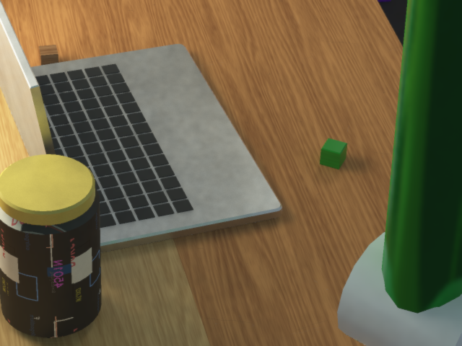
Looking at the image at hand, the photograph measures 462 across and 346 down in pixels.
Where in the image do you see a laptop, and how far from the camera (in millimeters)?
[138, 140], 1495 millimeters

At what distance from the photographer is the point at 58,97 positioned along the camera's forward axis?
154.9cm

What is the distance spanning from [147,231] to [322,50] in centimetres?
39.0

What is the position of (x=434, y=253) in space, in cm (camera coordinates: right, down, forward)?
(14.0, 5.5, 102.1)

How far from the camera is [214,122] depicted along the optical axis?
152.5 centimetres

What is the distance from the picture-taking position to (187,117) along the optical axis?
5.020 feet

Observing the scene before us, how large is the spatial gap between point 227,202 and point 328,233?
101 millimetres

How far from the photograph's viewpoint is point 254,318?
1312mm

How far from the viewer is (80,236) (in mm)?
1219

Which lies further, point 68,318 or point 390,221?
point 68,318

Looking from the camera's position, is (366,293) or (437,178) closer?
(437,178)

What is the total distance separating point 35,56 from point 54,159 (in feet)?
1.338

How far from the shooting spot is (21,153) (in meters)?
1.489

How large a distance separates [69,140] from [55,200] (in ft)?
0.946

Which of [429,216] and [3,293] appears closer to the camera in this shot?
[429,216]

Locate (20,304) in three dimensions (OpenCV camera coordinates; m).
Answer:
(-0.178, 0.111, 1.255)

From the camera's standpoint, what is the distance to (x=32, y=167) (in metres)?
1.239

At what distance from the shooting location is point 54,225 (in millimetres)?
1204
